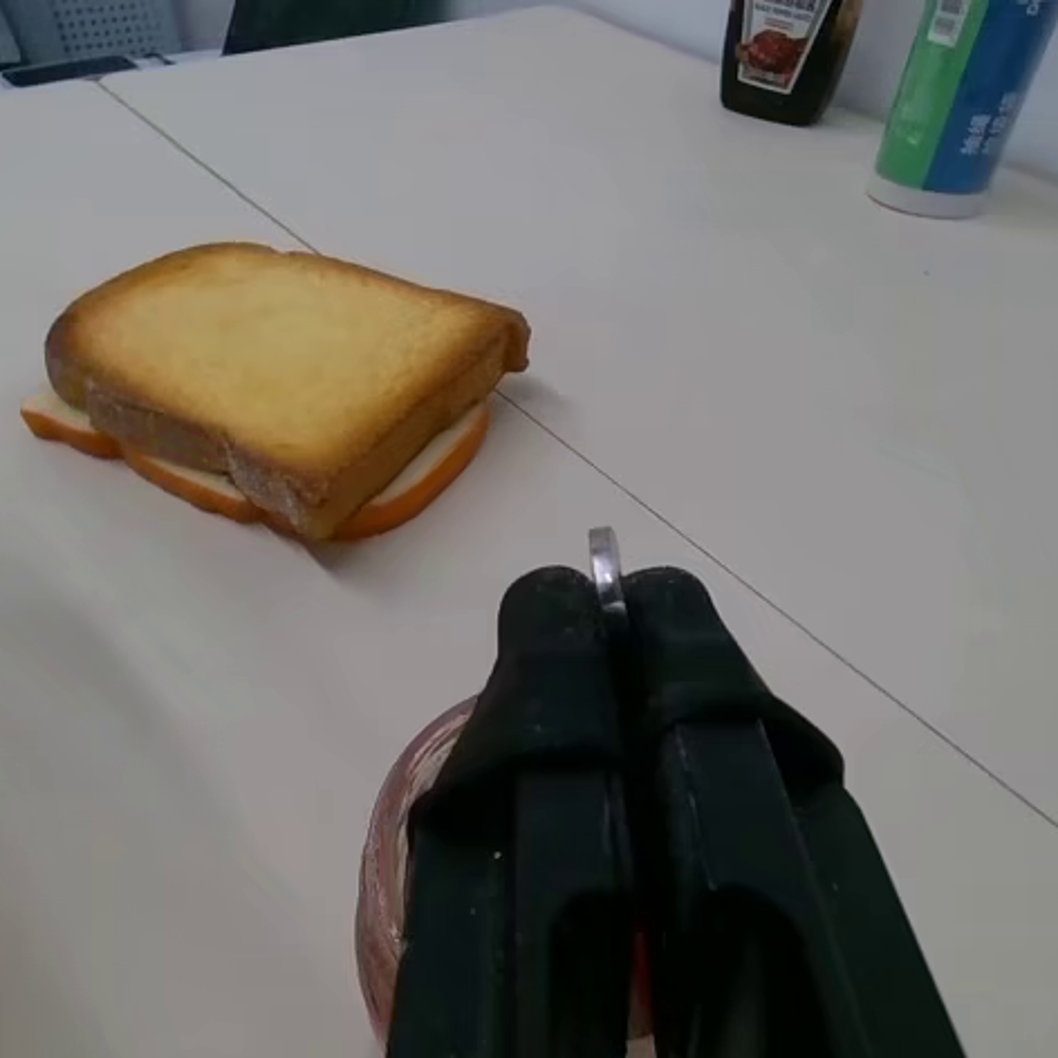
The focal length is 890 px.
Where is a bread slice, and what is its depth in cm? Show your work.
Pixel: (294, 375)
Opposite edges: (55, 324), (439, 432)
Apparent size = √((439 - 55)² + (432 - 324)²) = 399 px
True size ≈ 12.6 cm
Depth = focal length × true size / apparent size = 890 × 12.6 / 399 = 28.1 cm
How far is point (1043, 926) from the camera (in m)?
0.19
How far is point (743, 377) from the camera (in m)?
0.33
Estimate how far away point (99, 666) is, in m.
0.22
